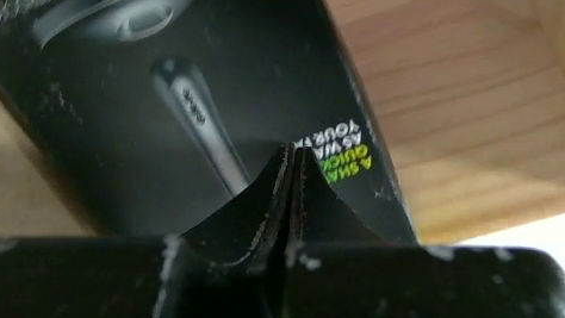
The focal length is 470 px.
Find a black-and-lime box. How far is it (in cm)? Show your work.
Position in the image: (175, 53)
Endpoints: (62, 173), (346, 52)
Size in the image = √((346 − 62)² + (173 − 52)²) = 309 px
Actual size ≈ 10.1 cm
Distance from the camera = focal length × actual size ÷ size in the image = 470 × 10.1 ÷ 309 = 15.4 cm
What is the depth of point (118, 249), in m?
0.033
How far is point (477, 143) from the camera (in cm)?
24.0
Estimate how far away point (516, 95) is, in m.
0.243
